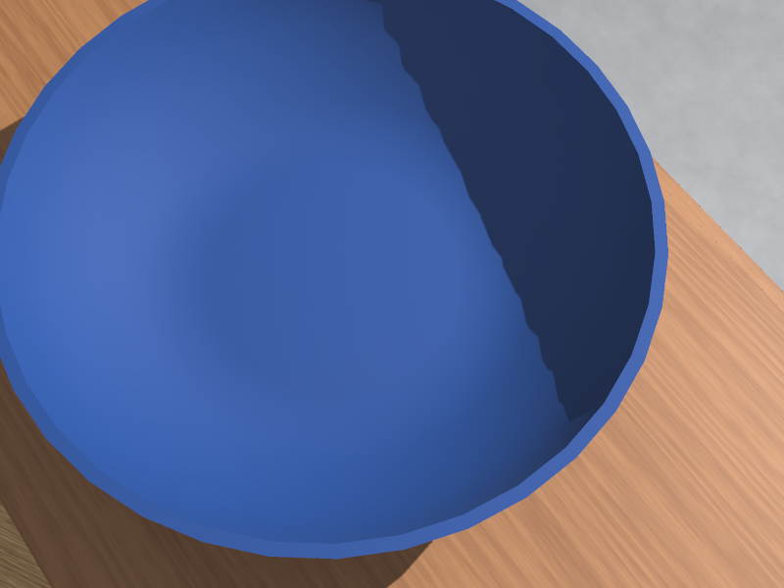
The distance from the camera to the bowl near (326,266) is 0.278 m.
The z-distance from the camera to point (82,252) is 0.266 m.
The Euclidean distance from the bowl near (326,266) to point (82,252) measures 0.060 m.
The distance between the lens and point (751,340) is 0.274 m.
From where the picture was taken, point (178,12) is about 0.277 m away.
